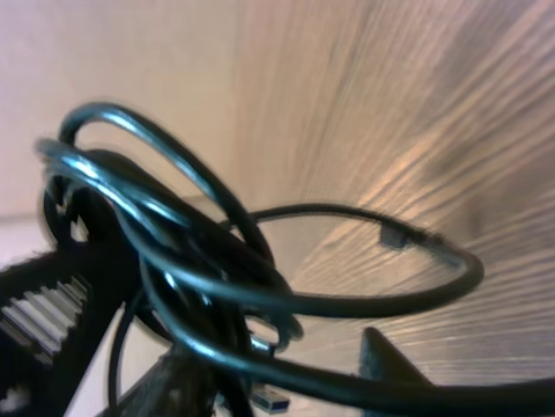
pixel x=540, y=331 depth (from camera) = 16.5 cm
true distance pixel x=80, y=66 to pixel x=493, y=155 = 60.6 cm
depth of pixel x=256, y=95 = 55.1 cm
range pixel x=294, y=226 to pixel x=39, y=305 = 35.5 cm
